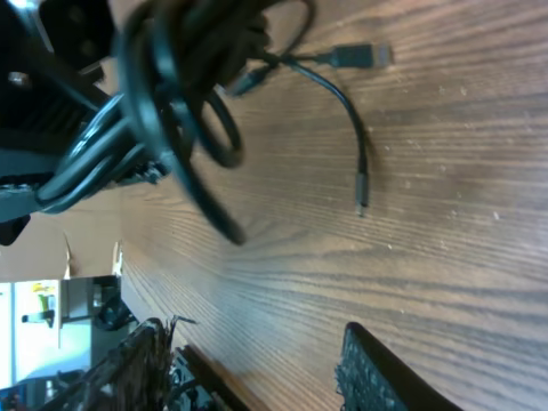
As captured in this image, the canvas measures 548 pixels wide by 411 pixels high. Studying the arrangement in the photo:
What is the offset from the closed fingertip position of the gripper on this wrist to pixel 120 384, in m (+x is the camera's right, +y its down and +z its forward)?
(-0.023, -0.004, -0.033)

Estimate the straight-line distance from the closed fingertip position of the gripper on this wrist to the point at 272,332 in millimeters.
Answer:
275

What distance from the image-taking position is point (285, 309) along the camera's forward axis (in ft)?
1.10

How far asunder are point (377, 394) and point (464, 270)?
0.533 ft

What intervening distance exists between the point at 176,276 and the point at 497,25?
0.49 m

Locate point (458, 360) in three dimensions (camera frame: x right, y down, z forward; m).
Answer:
(0.103, 0.086, 0.209)

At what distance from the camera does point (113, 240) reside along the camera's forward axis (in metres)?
0.83

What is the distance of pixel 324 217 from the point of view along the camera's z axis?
0.30 m

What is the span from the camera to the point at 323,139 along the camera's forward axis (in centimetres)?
29.7

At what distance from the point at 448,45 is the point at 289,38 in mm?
157

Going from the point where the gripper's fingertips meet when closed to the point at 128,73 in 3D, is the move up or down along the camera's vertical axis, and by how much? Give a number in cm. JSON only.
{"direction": "up", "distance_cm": 6.8}

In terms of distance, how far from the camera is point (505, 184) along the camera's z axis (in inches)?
7.48

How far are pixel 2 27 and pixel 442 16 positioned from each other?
222mm

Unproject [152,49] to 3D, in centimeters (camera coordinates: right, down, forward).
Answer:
(-3.1, -4.0, 9.4)

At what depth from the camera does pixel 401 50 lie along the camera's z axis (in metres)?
0.24

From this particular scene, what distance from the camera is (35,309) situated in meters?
2.80

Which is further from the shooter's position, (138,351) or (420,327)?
(420,327)

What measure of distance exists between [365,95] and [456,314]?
15.2 cm

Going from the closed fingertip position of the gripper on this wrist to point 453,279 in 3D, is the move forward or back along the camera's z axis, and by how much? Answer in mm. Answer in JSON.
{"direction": "forward", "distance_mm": 117}

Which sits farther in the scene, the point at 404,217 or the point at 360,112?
the point at 360,112

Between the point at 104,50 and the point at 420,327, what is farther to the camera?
the point at 420,327

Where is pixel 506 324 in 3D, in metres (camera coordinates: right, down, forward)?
(0.117, 0.060, 0.189)

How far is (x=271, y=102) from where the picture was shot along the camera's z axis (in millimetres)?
356

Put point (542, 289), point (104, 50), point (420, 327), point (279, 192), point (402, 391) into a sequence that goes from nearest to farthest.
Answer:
point (402, 391) → point (542, 289) → point (104, 50) → point (420, 327) → point (279, 192)

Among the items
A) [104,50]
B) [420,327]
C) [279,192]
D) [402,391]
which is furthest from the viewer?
[279,192]

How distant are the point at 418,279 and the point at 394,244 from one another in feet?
0.09

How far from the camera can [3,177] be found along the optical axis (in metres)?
0.14
